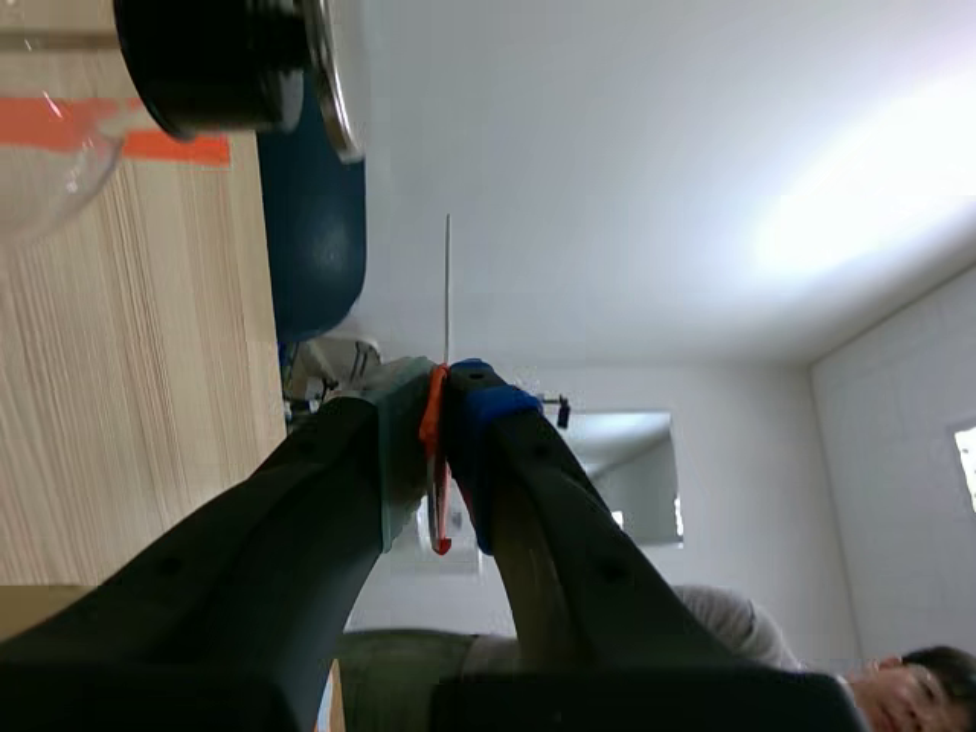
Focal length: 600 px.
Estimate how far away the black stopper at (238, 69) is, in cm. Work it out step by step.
True size ≈ 3.2 cm
Edge pixels: (128, 69), (301, 69)
Apparent size = 301 − 128 = 173 px
Distance from the camera = focal length × true size ÷ apparent size = 600 × 3.2 ÷ 173 = 11.1 cm
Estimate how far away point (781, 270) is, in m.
1.900
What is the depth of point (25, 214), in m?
0.129
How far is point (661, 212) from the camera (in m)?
1.603
